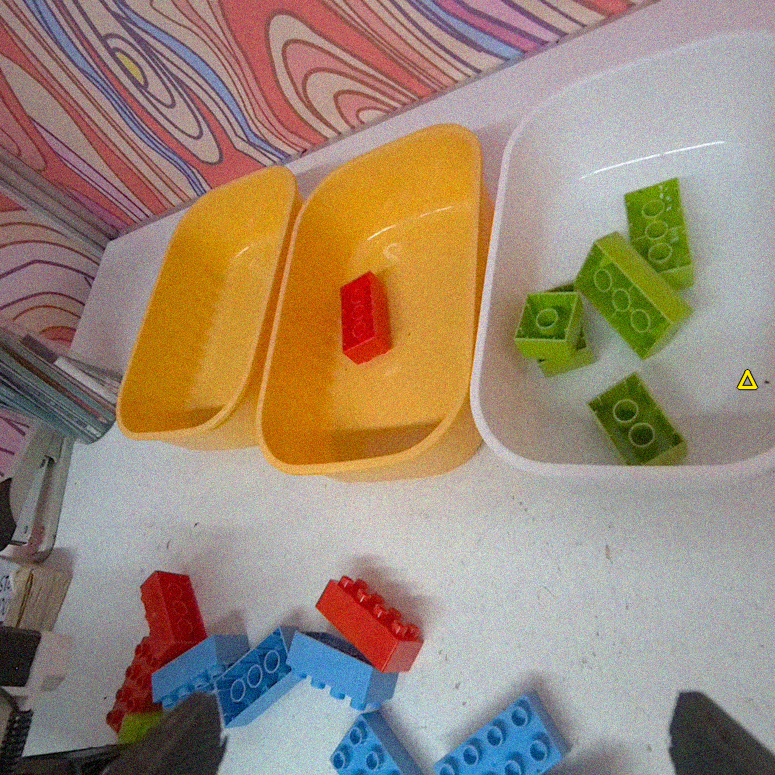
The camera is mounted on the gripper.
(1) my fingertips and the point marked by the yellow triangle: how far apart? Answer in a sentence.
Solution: Measured at the fingertips, my distance to the point marked by the yellow triangle is 10.1 inches.
